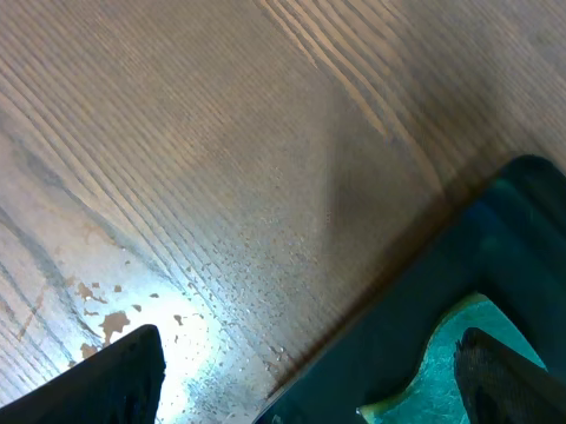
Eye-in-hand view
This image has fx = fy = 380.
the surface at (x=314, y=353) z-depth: 26.7 cm
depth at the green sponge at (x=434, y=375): 24.3 cm
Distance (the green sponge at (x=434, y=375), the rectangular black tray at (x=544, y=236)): 13.4 cm
